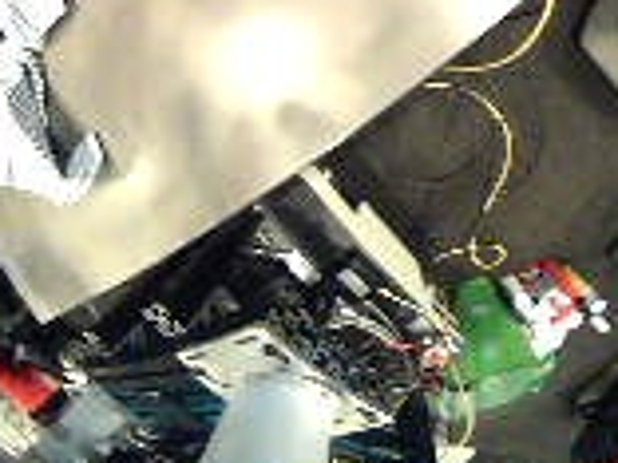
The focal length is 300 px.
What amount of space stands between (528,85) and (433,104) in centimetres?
31.9

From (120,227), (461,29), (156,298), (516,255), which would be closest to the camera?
(461,29)

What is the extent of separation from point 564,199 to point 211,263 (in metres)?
1.08

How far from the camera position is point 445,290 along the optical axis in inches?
42.37

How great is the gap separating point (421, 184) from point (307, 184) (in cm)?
45.2

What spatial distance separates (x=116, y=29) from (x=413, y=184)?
0.86 m

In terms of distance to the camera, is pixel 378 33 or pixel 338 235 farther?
pixel 338 235

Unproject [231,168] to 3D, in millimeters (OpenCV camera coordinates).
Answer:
(-69, -52, 269)

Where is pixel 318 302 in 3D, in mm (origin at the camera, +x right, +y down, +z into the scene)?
(18, 156, 699)

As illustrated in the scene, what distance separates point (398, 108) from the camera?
31.20 inches

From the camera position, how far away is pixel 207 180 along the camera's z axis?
281 mm

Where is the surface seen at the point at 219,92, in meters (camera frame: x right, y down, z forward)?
(-0.081, -0.110, 0.237)

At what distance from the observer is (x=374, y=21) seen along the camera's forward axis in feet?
0.60

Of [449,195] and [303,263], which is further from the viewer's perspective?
[449,195]

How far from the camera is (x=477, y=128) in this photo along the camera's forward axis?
786mm

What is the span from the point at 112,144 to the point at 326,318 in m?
0.48

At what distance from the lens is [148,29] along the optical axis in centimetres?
22.3

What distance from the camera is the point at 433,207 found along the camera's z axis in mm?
938

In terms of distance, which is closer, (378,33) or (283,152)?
(378,33)

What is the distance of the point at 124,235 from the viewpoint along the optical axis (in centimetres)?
34.4

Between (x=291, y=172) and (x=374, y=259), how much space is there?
460 mm

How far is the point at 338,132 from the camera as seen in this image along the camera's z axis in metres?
0.23

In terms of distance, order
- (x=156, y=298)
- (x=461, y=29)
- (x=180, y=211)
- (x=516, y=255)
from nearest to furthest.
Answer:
(x=461, y=29) → (x=180, y=211) → (x=156, y=298) → (x=516, y=255)
